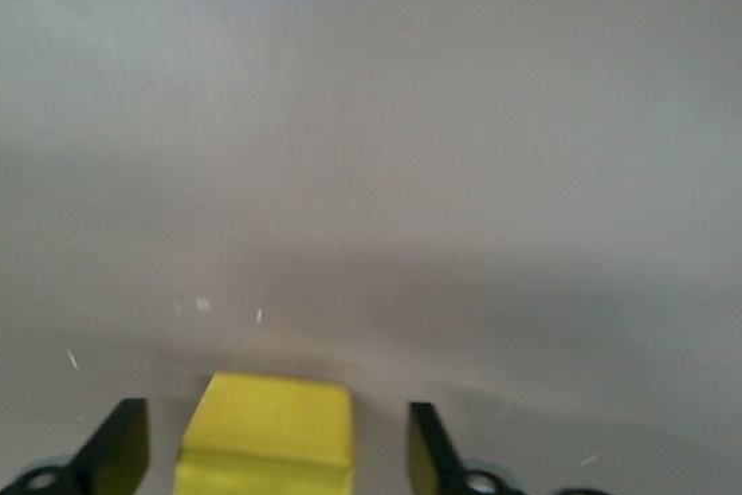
**What is the distance that the fingertips are from the yellow block?
a: 2.5 cm b: 0.6 cm c: 1.2 cm d: 5.2 cm**
a

